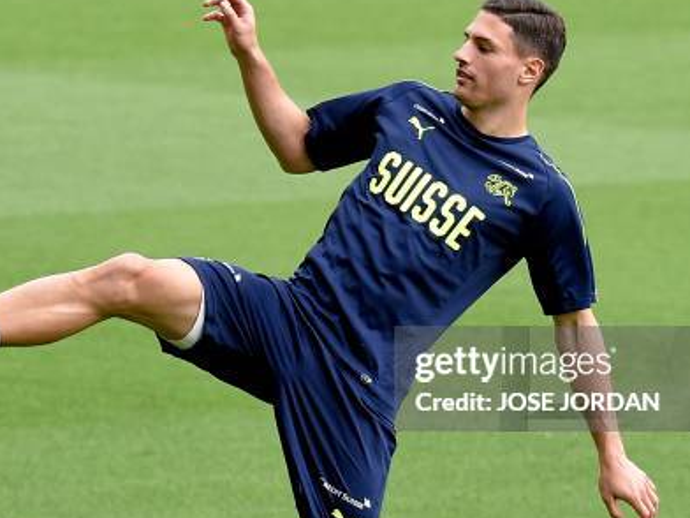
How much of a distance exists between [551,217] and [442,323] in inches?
21.6

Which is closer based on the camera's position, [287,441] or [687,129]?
[287,441]

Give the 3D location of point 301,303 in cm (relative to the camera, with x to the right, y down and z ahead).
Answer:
(-15, 16, 1925)

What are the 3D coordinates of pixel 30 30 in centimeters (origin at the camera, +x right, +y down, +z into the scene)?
(-309, -224, 5291)

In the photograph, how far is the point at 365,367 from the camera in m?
19.2

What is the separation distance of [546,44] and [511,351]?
9682mm

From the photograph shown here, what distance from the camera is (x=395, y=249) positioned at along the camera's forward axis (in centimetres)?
1921

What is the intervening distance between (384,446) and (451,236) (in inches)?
31.1

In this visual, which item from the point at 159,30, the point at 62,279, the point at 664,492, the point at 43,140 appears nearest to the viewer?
the point at 62,279

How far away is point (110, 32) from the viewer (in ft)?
173

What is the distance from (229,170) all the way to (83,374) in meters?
11.3

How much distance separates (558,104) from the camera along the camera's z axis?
45238mm

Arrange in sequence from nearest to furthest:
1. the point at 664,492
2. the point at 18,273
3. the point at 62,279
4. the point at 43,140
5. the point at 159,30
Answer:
the point at 62,279, the point at 664,492, the point at 18,273, the point at 43,140, the point at 159,30

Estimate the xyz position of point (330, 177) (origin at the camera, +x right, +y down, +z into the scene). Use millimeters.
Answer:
(-110, -601, 39532)

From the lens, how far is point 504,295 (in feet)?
105

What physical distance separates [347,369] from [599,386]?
943 millimetres

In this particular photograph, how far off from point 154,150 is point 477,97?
21.1m

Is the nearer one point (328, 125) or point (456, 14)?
point (328, 125)

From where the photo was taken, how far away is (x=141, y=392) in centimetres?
2782

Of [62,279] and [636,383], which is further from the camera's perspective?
[636,383]

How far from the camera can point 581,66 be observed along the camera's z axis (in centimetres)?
4949

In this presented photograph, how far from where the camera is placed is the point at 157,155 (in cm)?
4040

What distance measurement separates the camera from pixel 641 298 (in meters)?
32.1
